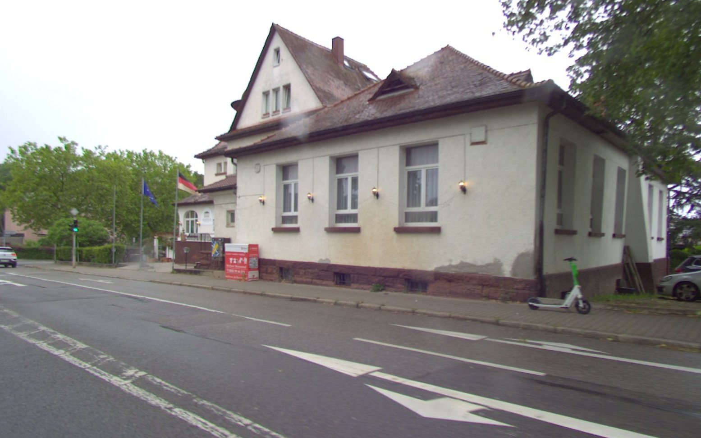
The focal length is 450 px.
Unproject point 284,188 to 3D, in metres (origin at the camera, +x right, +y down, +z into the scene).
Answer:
(-2.61, -1.17, 17.92)

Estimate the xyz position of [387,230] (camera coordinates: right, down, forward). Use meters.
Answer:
(1.13, 0.34, 13.85)

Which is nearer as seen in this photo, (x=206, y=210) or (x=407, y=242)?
(x=407, y=242)

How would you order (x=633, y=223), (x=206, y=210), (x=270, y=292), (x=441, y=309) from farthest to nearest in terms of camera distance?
(x=206, y=210)
(x=633, y=223)
(x=270, y=292)
(x=441, y=309)

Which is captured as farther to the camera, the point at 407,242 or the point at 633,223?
the point at 633,223

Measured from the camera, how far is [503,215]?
1135 cm

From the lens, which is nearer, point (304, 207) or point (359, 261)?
point (359, 261)

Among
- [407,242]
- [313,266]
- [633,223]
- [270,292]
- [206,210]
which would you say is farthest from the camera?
[206,210]

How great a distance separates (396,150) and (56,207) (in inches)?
1487

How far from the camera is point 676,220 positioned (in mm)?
28423

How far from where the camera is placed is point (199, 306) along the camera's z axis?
34.8 ft

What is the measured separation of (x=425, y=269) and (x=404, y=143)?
3690 mm

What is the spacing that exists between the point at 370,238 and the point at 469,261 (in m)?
3.52

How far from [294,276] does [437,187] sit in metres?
6.50

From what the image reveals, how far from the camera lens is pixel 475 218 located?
11859mm

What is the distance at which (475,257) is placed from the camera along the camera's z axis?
38.8 feet

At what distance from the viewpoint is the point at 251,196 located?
18.8 m

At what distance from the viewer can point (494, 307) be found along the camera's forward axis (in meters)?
10.2

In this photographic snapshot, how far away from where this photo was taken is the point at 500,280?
11.3 m

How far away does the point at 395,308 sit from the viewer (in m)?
10.5

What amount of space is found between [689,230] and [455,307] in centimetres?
2555

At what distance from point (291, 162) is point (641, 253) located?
13833 millimetres

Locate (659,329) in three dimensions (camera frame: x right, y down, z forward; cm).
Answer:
(520, 181, 745)
